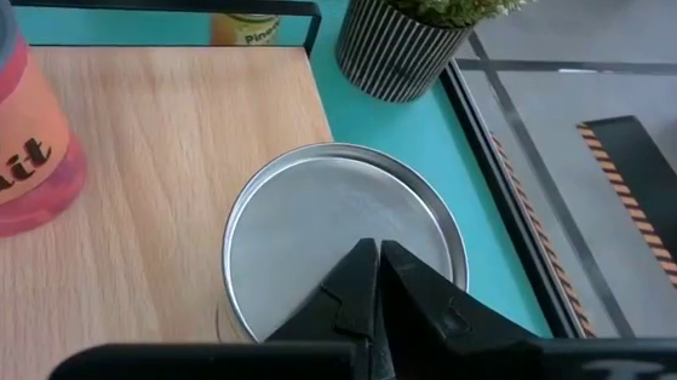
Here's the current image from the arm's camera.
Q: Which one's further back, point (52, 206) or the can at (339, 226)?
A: point (52, 206)
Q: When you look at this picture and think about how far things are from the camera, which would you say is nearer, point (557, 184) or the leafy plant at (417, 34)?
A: the leafy plant at (417, 34)
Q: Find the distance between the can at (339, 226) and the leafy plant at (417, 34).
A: 0.294 metres
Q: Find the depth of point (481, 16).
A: 0.354 metres
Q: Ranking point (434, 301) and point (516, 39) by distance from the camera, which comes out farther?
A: point (516, 39)
